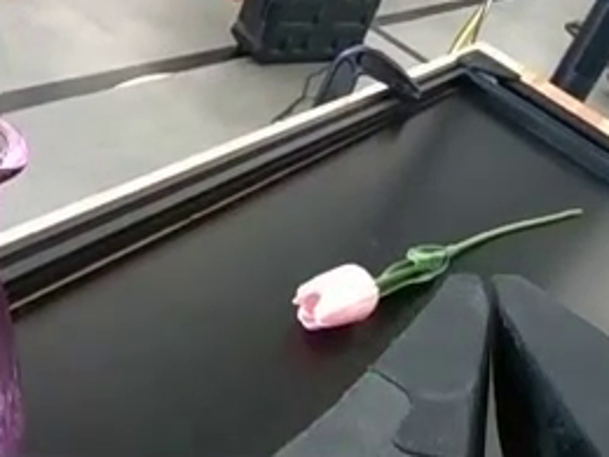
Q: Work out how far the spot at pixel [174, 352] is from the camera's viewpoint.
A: The camera is 37.9 cm from the spot at pixel [174, 352].
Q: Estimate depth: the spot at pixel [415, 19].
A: 345.6 cm, roughly.
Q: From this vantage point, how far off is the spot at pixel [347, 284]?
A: Somewhere near 41.3 cm.
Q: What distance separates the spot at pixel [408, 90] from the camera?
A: 66.1 cm from the camera.
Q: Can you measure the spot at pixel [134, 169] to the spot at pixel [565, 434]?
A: I'd say 188.6 cm.
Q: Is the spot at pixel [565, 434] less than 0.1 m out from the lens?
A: Yep.
